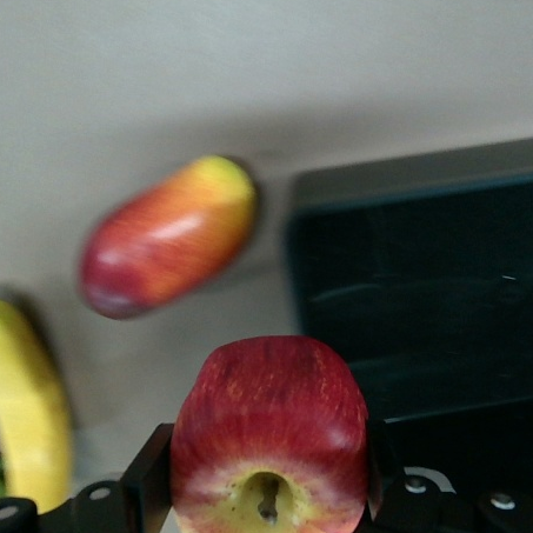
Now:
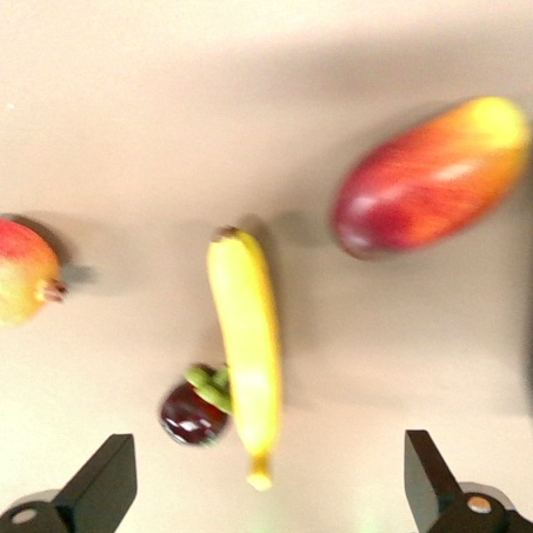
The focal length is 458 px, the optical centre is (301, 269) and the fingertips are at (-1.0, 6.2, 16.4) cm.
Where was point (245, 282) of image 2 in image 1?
out of view
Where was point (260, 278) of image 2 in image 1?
[19, 347]
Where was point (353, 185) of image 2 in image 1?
[94, 244]
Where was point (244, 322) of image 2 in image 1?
[5, 396]
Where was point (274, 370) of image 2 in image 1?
[55, 442]
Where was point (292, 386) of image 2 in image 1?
[91, 457]
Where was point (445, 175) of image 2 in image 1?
[168, 232]
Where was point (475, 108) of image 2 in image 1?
[198, 167]
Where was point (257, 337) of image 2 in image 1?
[25, 410]
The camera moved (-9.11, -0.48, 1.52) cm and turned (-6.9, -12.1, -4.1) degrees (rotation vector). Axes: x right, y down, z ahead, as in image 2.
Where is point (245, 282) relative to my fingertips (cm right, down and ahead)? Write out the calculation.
Same point in image 1: out of view, so can't triangulate
Depth ≈ 30.8 cm
Right of the camera = (x − centre x) × depth ÷ focal length = (245 − 301) × 30.8 ÷ 458 = -3.8 cm
Down from the camera = (y − centre y) × depth ÷ focal length = (282 − 269) × 30.8 ÷ 458 = 0.9 cm
Offset = (right, down, depth) − fingertips = (-3.8, 0.9, 30.8) − (-1.0, 6.2, 16.4) = (-2.8, -5.3, 14.4) cm
Would closing now pinch that exact spot? no
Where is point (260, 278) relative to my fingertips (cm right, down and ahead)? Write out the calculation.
Same point in image 1: (19, 347)
Lens distortion: small
Without the rotation = (19, 347) rotated by (6.9, 12.1, 4.1) degrees = (138, 271)
Shift in x = 138 − 260 = -122 px
Pixels from centre = 138 − 301 = -163 px
Depth = (focal length × move right − pixels from centre × move ahead) ÷ shift = (458 × (-9.11) − (-163) × 1.52) ÷ (-122) = (-4172.38 − (-247.76)) ÷ (-122) = -3924.62 ÷ (-122) = 32.2 cm
Right of the camera = (x − centre x) × depth ÷ focal length = (260 − 301) × 32.2 ÷ 458 = -2.9 cm
Down from the camera = (y − centre y) × depth ÷ focal length = (278 − 269) × 32.2 ÷ 458 = 0.6 cm
Offset = (right, down, depth) − fingertips = (-2.9, 0.6, 32.2) − (-1.0, 6.2, 16.4) = (-1.9, -5.6, 15.8) cm
Would closing now pinch that exact spot? no
